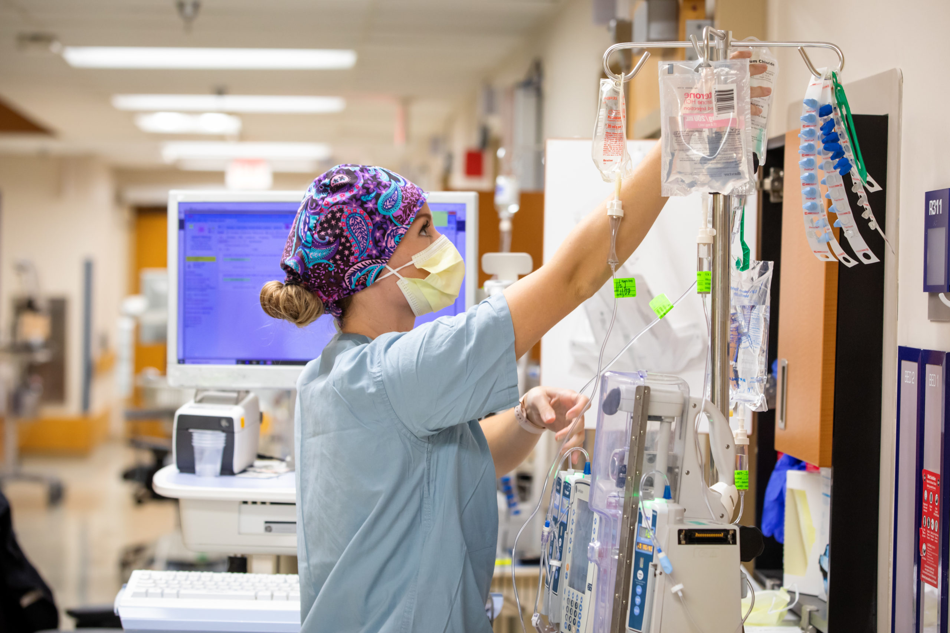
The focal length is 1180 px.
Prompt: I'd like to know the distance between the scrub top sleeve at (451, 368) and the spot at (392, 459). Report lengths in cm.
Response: I'd say 16 centimeters.

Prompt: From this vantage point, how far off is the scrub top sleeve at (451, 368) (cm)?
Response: 153 centimeters or so.

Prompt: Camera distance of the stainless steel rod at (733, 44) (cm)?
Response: Its depth is about 163 centimeters.

